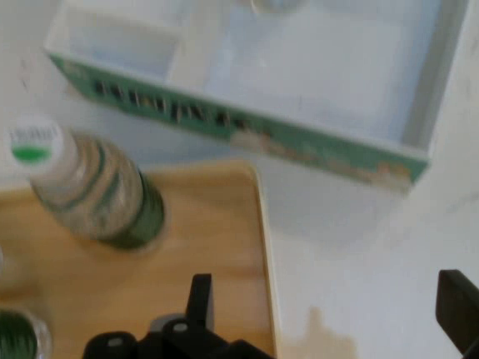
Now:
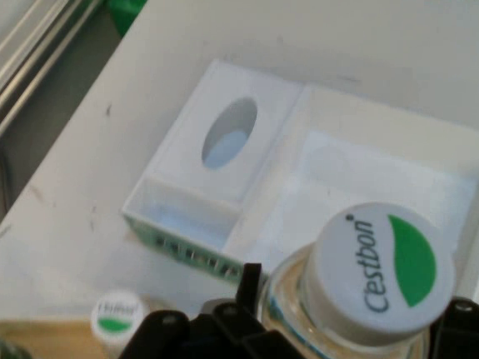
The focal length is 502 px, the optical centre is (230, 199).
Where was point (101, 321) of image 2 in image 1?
[16, 152]
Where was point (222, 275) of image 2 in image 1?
[175, 120]
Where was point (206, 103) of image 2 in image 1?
out of view
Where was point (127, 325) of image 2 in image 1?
[46, 151]
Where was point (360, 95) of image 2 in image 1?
out of view
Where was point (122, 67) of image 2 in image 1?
out of view
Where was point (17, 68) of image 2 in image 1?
out of view
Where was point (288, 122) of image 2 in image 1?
out of view
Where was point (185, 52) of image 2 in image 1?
out of view
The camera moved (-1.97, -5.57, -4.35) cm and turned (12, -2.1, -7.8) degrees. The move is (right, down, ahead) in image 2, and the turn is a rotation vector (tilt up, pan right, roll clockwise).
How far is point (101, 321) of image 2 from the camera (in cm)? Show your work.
Match in image 1: (16, 152)
Lens distortion: small
Corrected for the turn = (16, 152) rotated by (-12, 2.1, 7.8) degrees = (39, 230)
Parallax in y = 230 − 321 = -91 px
Pixels from centre = 230 − 199 = 31 px
Depth = (focal length × move down − pixels from centre × move ahead) / parallax = (502 × (-5.57) − 31 × (-4.35)) / (-91) = (-2796.14 − (-134.85)) / (-91) = -2661.29 / (-91) = 29.2 cm
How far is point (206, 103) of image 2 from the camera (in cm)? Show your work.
Match in image 1: out of view, so can't triangulate
Depth ≈ 50.3 cm
